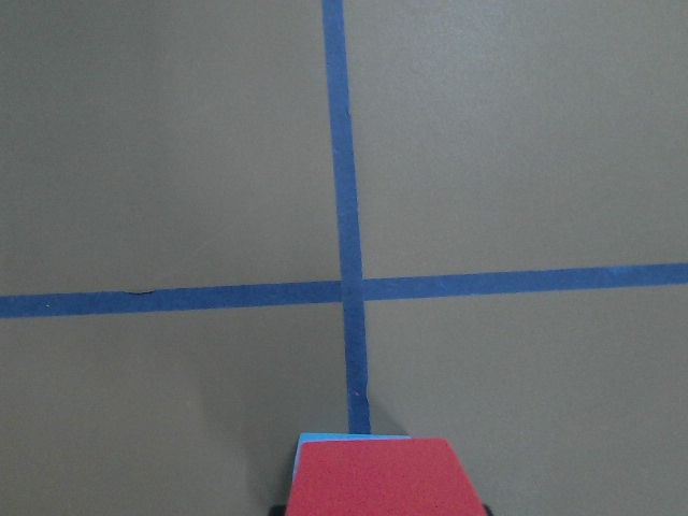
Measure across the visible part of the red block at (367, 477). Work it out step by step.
True span ≈ 5.2 cm
Edge pixels: (296, 477), (468, 477)
Apparent span = 468 - 296 = 172 px
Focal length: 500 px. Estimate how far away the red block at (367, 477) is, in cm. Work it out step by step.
Depth = focal length · true span / apparent span = 500 · 5.2 / 172 = 15.1 cm
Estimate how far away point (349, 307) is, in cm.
23.1
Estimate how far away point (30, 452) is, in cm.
22.2
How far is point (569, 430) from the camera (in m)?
0.23
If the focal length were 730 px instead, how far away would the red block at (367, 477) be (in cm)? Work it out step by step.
Depth = focal length · true span / apparent span = 730 · 5.2 / 172 = 22.1 cm
